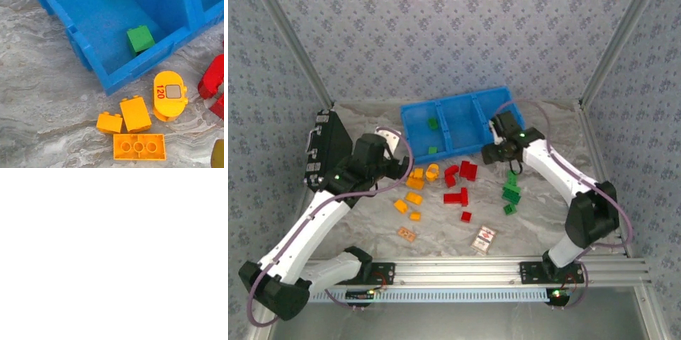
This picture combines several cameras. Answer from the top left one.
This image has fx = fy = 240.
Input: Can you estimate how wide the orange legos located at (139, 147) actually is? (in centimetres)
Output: 3.2 centimetres wide.
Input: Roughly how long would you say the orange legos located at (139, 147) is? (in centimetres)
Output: Best guess, 6.6 centimetres.
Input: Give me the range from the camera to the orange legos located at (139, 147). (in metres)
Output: About 0.310 metres from the camera.
